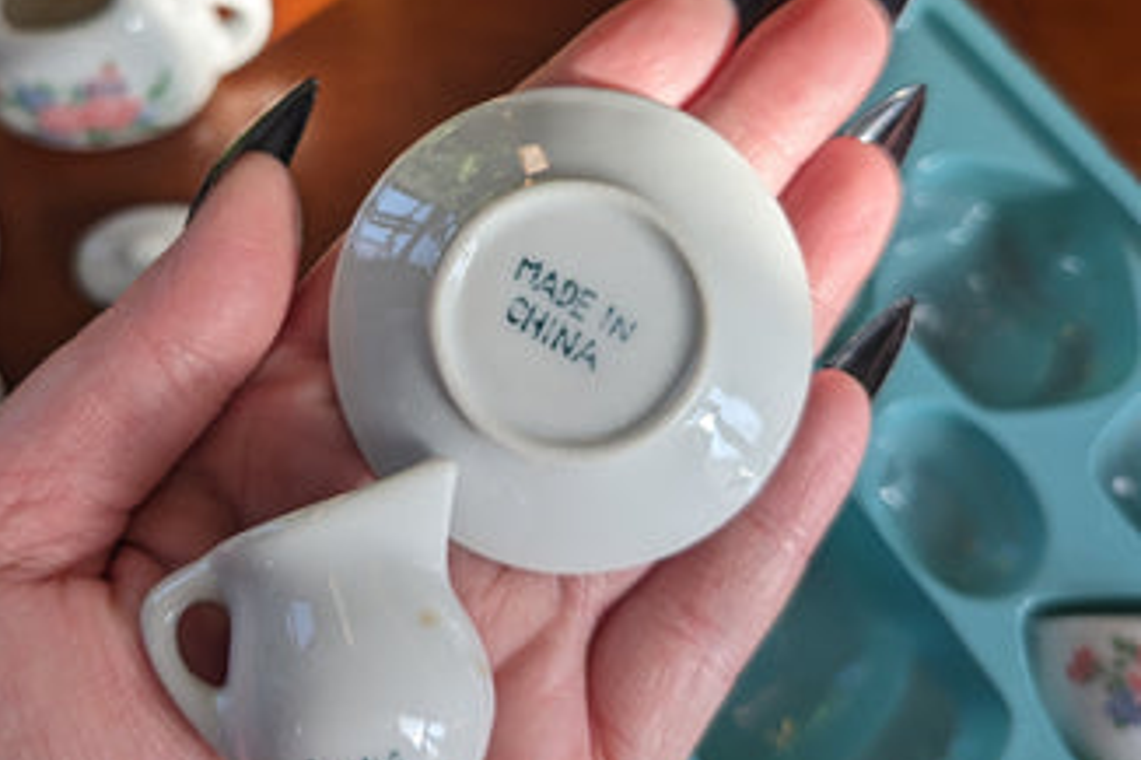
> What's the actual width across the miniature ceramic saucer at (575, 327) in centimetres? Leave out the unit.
5.6
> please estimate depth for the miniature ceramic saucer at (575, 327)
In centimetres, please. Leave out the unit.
26.5
